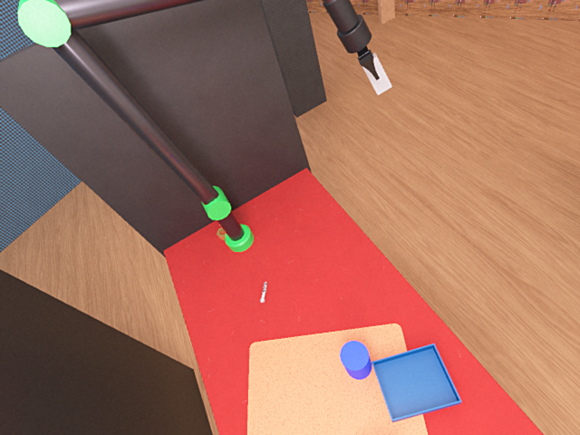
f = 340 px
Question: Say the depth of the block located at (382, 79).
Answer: 78.8 centimeters.

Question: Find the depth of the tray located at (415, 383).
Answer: 63.5 centimeters.

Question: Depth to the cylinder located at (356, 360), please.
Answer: 61.9 centimeters.

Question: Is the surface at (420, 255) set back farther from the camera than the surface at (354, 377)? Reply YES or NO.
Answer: YES.

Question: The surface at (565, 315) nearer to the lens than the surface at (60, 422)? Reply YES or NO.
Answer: NO.

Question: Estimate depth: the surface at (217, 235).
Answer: 96.7 centimeters.

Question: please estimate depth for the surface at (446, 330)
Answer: 68.0 centimeters.

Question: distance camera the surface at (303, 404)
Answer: 66.6 centimeters.

